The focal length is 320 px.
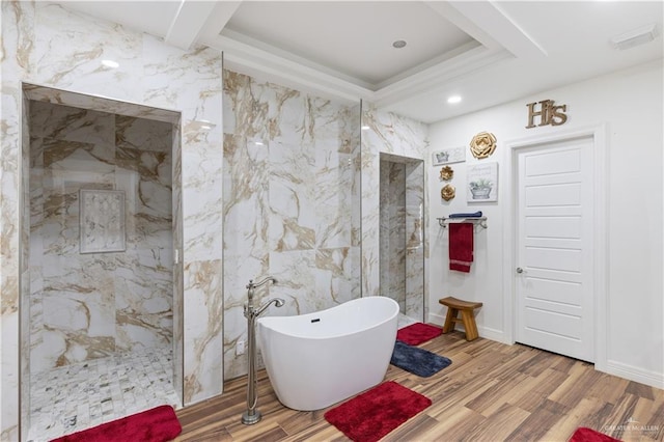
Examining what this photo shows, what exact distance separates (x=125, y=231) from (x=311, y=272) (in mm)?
1972

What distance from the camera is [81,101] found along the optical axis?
7.03 ft

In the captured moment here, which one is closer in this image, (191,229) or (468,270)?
(191,229)

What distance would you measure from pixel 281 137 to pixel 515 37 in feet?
6.79

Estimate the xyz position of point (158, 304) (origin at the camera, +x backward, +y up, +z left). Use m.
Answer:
(-3.51, -0.90, 1.88)

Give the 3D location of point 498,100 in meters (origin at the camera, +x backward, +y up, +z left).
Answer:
(-3.48, 1.29, -1.78)

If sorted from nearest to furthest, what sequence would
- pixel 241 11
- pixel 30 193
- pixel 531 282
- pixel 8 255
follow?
pixel 8 255 < pixel 241 11 < pixel 30 193 < pixel 531 282

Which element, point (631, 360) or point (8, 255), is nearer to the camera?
point (8, 255)

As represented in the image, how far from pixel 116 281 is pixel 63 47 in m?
2.19

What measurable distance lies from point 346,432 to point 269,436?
49 cm

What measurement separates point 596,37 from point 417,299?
329 centimetres

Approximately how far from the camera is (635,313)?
274 cm

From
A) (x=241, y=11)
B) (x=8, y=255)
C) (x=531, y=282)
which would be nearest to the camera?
(x=8, y=255)

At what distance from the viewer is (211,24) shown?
2225 mm

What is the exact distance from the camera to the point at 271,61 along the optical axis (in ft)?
9.12

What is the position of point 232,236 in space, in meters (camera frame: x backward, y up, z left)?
(-2.90, -0.13, 0.89)

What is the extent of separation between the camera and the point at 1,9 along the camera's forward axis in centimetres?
183

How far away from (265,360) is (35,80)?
231 centimetres

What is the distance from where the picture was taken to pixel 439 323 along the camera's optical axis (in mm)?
4254

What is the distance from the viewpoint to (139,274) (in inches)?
134

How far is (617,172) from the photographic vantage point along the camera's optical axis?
9.26 feet

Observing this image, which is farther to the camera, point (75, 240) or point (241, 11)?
point (75, 240)

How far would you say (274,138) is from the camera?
316 cm
